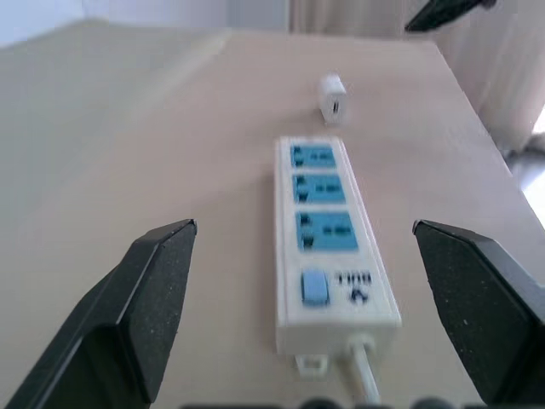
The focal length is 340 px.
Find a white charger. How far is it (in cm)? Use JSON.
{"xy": [332, 91], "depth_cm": 35.2}
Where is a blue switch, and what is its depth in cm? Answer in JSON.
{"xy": [315, 291], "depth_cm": 15.4}
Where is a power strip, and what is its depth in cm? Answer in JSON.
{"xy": [335, 302], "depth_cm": 15.4}
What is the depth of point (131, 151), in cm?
31.6
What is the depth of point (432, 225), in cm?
9.4
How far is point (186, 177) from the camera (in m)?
0.287
